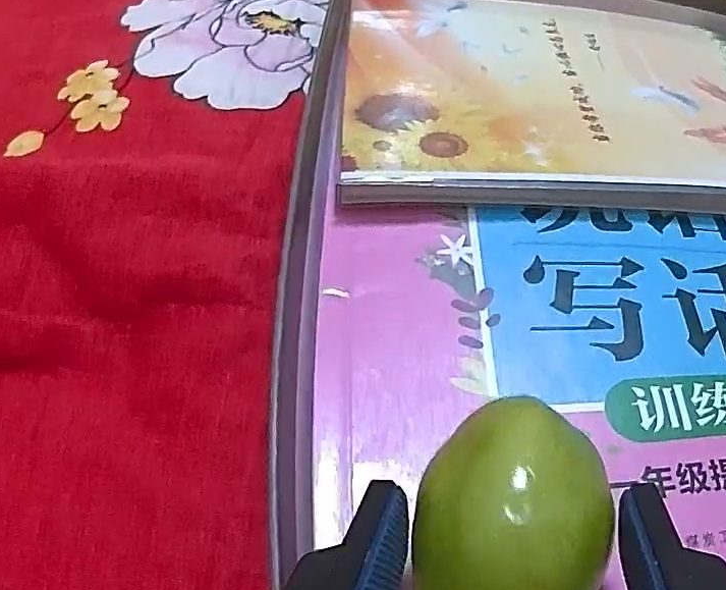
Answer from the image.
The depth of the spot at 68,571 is 13.6cm.
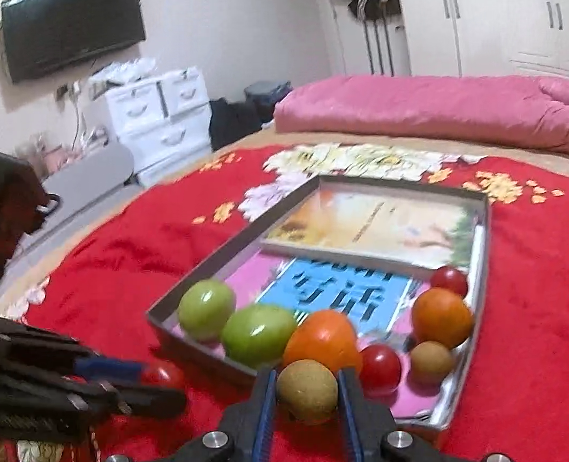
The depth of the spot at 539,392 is 13.5cm.
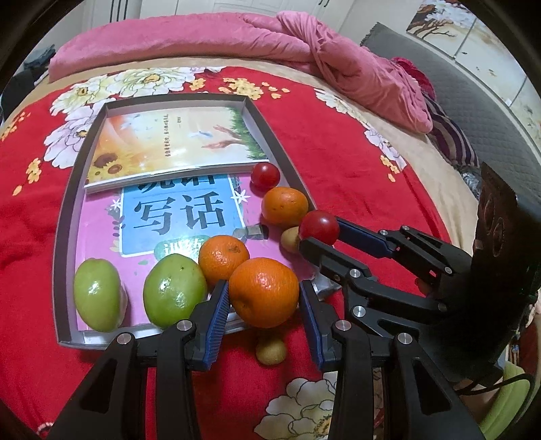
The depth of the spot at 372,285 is 10.3cm.
